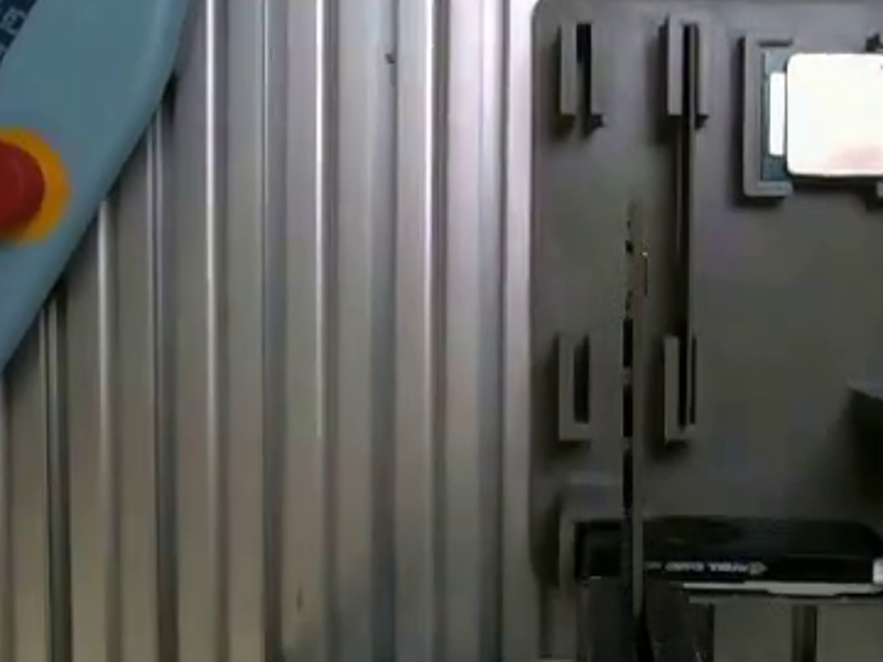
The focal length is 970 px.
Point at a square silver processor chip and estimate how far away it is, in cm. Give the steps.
Position in the image: (842, 111)
Edges: (838, 55), (838, 177)
Apparent span = 177 − 55 = 122 px
True span ≈ 4.2 cm
Depth = focal length × true span ÷ apparent span = 970 × 4.2 ÷ 122 = 33.4 cm
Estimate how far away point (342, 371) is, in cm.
35.5
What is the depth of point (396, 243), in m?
0.35
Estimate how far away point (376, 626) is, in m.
0.36
